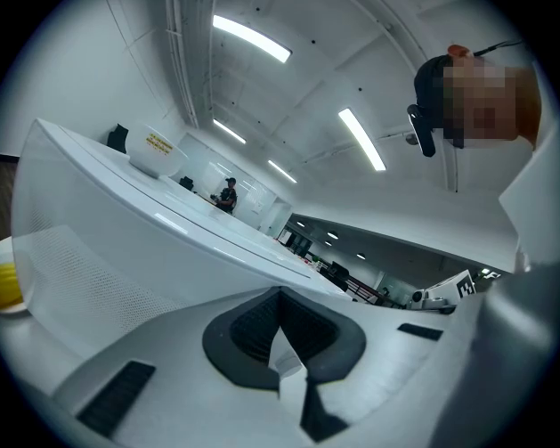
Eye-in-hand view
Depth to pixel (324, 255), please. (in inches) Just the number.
201.1
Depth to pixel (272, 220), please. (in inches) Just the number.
217.3
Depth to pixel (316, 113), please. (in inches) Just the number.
98.6
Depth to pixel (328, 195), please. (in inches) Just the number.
175.8
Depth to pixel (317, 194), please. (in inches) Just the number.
195.3
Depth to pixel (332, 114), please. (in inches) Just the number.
91.0
